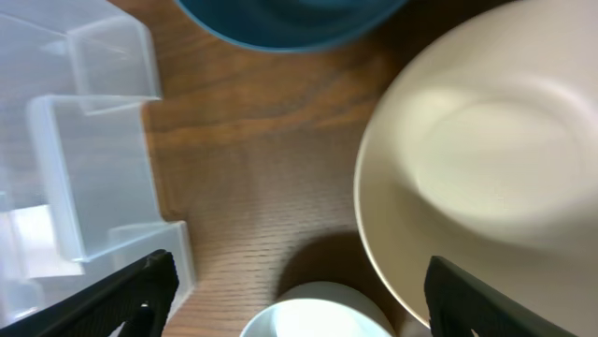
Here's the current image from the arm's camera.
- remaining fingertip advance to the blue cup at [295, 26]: 0.163 meters.
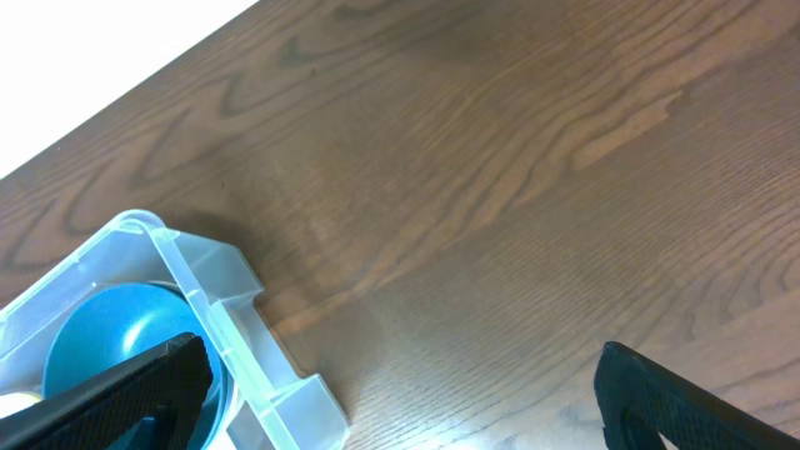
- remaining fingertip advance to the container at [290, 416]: 0.154 meters.
